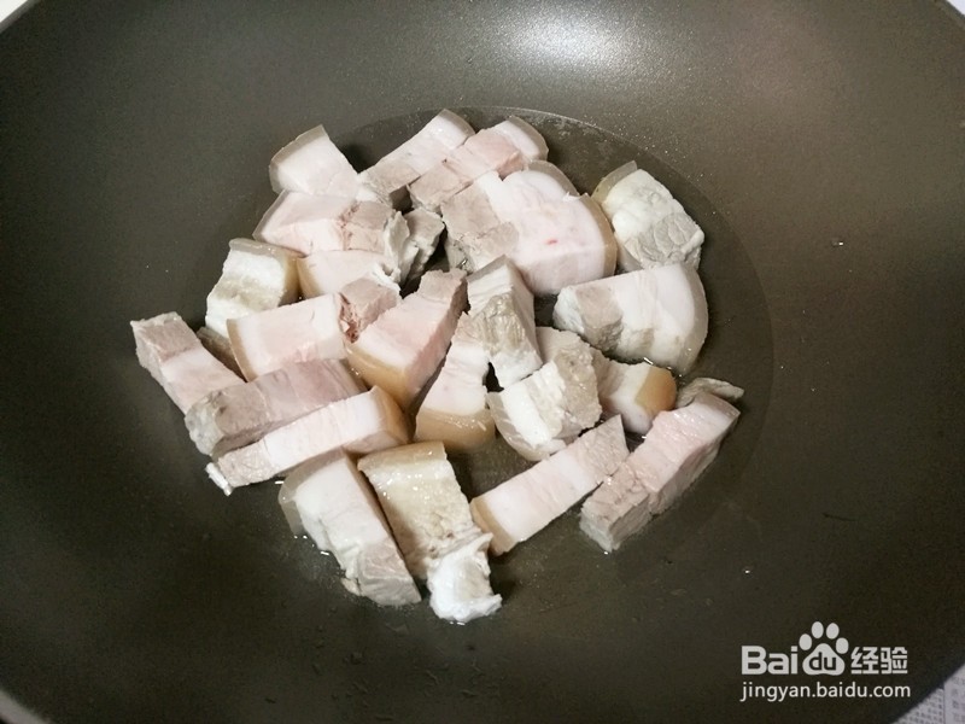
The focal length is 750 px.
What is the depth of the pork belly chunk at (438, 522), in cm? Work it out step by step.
Edges: (397, 447), (483, 616)
Physical size ≈ 5.6 cm
Apparent size = √((483 − 397)² + (616 − 447)²) = 190 px
Depth = focal length × physical size / apparent size = 750 × 5.6 / 190 = 22.1 cm
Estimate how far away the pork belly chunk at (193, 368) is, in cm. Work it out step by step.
Edges: (133, 320), (203, 398)
Physical size ≈ 3.6 cm
Apparent size = √((203 − 133)² + (398 − 320)²) = 105 px
Depth = focal length × physical size / apparent size = 750 × 3.6 / 105 = 25.7 cm
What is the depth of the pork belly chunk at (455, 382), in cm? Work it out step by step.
Edges: (472, 317), (416, 440)
Physical size ≈ 4.5 cm
Apparent size = √((472 − 416)² + (440 − 317)²) = 135 px
Depth = focal length × physical size / apparent size = 750 × 4.5 / 135 = 25.0 cm
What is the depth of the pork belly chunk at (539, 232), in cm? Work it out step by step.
Edges: (441, 204), (616, 265)
Physical size ≈ 6.8 cm
Apparent size = √((616 − 441)² + (265 − 204)²) = 185 px
Depth = focal length × physical size / apparent size = 750 × 6.8 / 185 = 27.6 cm
